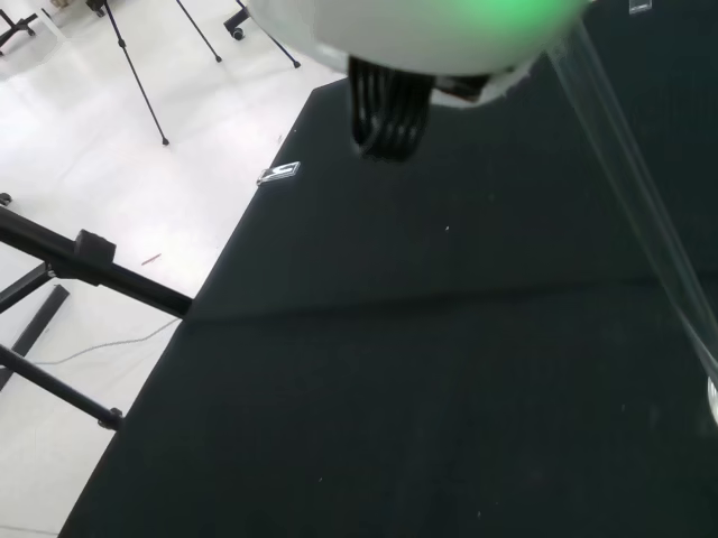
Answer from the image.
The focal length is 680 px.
Do you have the rod in sight?
yes
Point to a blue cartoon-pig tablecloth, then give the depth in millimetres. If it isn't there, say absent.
absent
